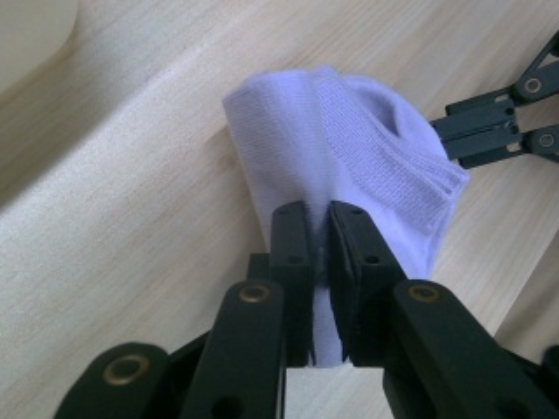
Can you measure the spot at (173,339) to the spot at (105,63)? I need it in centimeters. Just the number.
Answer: 9.4
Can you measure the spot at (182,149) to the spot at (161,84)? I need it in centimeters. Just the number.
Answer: 2.3
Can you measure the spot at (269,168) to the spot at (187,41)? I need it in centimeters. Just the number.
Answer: 6.5
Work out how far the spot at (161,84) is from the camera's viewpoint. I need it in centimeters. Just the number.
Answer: 13.0
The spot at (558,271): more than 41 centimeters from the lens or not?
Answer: no
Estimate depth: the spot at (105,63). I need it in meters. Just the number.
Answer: 0.123
